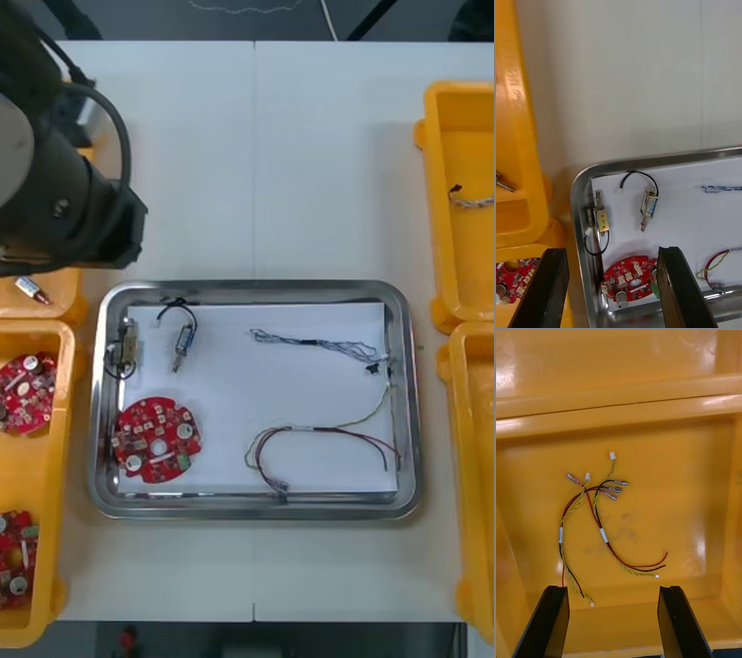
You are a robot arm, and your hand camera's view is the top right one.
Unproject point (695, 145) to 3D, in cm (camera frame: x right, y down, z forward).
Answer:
(10.5, -1.7, 25.9)

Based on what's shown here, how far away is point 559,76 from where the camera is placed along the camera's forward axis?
0.22m

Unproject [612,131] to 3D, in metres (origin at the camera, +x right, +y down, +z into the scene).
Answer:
(-0.002, -0.034, 0.241)

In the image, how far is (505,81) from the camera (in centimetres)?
15.8

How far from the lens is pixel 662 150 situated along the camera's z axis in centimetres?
25.4

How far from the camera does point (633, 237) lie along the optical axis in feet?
0.89

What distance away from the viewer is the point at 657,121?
24.6 centimetres

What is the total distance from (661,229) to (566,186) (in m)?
0.14

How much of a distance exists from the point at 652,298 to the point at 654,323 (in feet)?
0.10

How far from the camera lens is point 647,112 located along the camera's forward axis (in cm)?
24.3

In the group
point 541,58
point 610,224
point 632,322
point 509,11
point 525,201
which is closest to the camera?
point 509,11

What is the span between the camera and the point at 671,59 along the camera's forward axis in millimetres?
233

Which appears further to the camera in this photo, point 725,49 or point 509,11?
point 725,49

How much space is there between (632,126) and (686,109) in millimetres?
71

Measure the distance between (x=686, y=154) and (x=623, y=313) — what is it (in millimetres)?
252

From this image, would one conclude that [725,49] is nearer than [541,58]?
No

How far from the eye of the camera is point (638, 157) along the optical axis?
0.825ft

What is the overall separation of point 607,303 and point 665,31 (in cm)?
36.2

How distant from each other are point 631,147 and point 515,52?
0.15 metres

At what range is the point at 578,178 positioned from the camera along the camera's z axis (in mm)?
220

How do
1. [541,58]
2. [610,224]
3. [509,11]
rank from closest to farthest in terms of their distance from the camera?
1. [509,11]
2. [541,58]
3. [610,224]

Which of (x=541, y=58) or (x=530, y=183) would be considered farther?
(x=541, y=58)

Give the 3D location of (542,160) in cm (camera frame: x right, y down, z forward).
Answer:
(-8.4, 0.2, 23.7)
